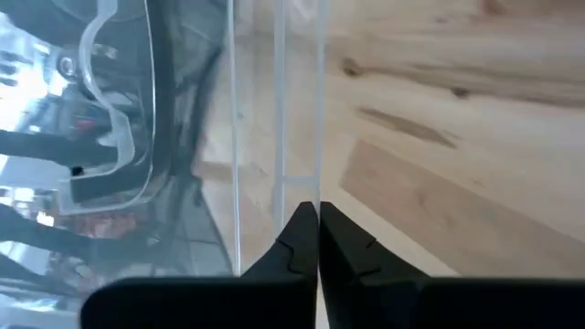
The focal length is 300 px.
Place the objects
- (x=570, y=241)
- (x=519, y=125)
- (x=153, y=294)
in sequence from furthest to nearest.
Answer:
(x=519, y=125) → (x=570, y=241) → (x=153, y=294)

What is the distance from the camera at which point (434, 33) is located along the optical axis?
0.650 feet

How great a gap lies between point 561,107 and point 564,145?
1.8cm

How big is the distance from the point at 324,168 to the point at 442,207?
4.80 inches

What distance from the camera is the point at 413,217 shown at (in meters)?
0.193

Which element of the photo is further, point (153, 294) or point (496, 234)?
point (496, 234)

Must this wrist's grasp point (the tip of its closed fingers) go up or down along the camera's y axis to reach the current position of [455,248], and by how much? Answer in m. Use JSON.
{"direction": "down", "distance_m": 0.028}

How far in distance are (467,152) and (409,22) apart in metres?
0.111

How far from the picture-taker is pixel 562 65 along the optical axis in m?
0.138

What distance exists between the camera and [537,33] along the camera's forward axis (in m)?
0.148

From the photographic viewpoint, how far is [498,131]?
157 millimetres

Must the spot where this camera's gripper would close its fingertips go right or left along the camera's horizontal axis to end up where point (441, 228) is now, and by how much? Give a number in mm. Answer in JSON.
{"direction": "right", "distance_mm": 78}

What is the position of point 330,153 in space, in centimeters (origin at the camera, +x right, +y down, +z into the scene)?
(3.6, -1.2, 27.6)

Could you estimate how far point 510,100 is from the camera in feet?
0.505

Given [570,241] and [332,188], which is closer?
[570,241]

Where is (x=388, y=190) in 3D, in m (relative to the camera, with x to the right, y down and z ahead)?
(0.069, 0.018, 0.213)

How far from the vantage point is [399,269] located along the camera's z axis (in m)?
0.060

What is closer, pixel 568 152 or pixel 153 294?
pixel 153 294

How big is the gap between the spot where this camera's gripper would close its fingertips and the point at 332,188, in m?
0.159

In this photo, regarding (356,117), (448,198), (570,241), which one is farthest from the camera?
(356,117)

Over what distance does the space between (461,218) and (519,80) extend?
0.258ft

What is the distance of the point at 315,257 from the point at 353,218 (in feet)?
0.591

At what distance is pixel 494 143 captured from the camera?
158 millimetres

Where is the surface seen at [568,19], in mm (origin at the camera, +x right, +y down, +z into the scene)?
(130, -68, 139)

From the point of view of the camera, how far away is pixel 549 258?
0.132m

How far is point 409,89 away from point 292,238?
17.6 cm

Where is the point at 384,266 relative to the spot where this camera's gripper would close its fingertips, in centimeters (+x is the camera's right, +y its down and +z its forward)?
(0.8, 0.2, -4.8)
